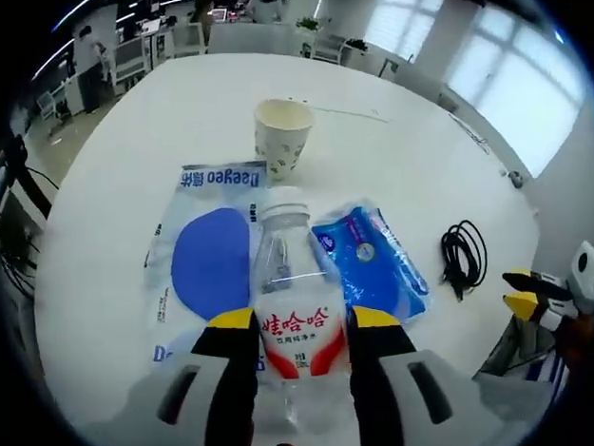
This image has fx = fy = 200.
**Question:** Please compute the straight-line distance between the paper cup at pixel (281, 132) and the blue packet at pixel (370, 257). [cm]
**Answer:** 15.1 cm

**Question:** Pixel (192, 282) and pixel (213, 90): how much farther off is the second one (cm)?
**Answer:** 21.1 cm

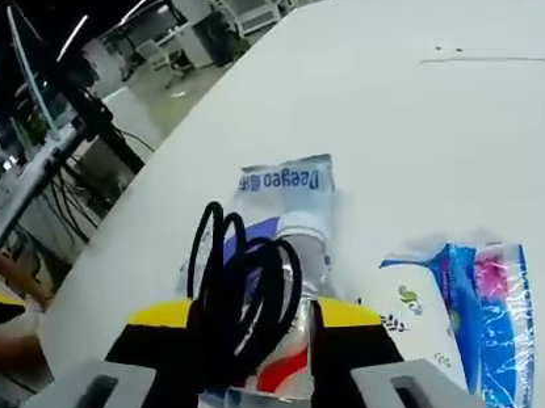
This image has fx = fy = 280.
**Question:** Please compute the straight-line distance between the blue-and-white packet at pixel (286, 185) and the white paper cup at pixel (420, 324). [cm]
**Answer:** 17.0 cm

**Question:** The white paper cup at pixel (420, 324) and the blue-and-white packet at pixel (286, 185): how much farther off is the second one (cm)?
**Answer:** 14.9 cm

